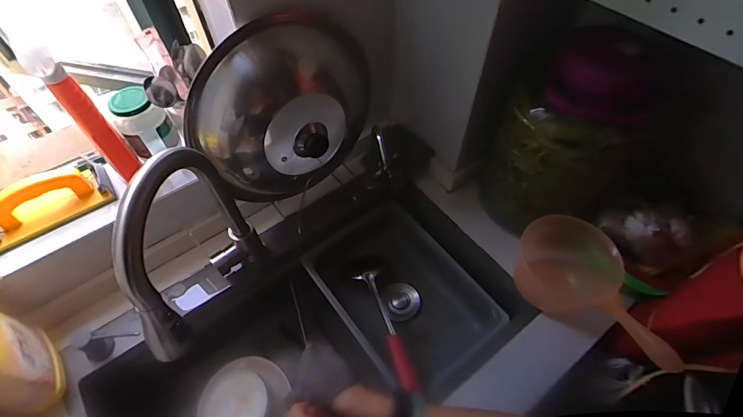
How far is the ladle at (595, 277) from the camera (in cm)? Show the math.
Edges: (513, 278), (683, 361)
True span ≈ 31.5 cm
Apparent span = sqrt((683 - 513)^2 + (361 - 278)^2) = 189 px
Focal length ≈ 390 px
Distance from the camera = focal length * true span / apparent span = 390 * 31.5 / 189 = 65.0 cm
